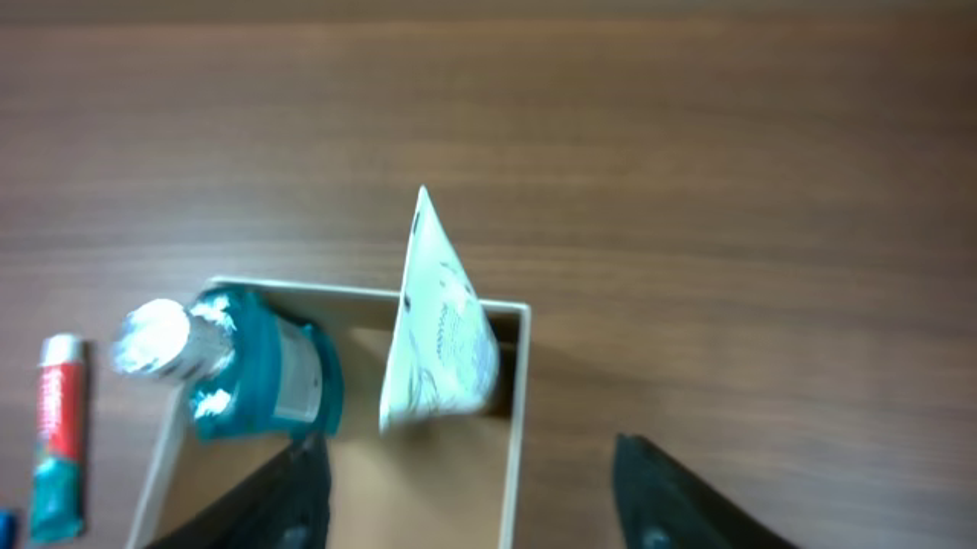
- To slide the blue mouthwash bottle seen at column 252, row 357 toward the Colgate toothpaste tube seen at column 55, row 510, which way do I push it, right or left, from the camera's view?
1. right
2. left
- 2
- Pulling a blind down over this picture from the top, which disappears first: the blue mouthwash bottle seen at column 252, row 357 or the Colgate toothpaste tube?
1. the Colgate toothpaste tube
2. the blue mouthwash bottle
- 2
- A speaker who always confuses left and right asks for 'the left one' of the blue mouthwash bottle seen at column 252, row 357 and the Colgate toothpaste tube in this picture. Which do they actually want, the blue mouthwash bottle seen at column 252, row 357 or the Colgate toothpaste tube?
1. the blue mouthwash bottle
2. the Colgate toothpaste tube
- 1
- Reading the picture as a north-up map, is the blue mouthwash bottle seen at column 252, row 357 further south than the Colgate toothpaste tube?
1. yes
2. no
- 2
